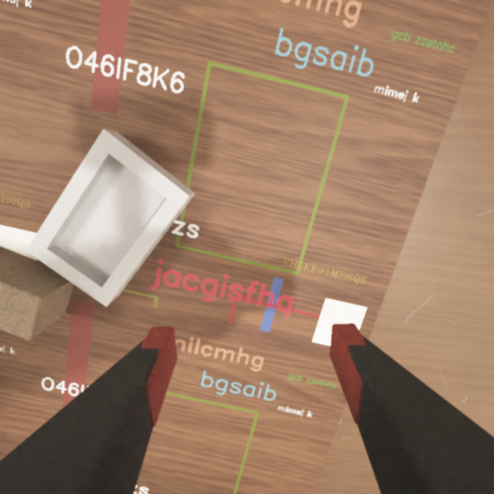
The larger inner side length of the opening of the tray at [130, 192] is 6.2 centimeters.
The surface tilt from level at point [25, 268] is 90°.
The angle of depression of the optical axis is 76°.
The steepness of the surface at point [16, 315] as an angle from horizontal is 0°.
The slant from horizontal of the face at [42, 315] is 90°.
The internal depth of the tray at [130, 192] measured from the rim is 0.8 centimeters.
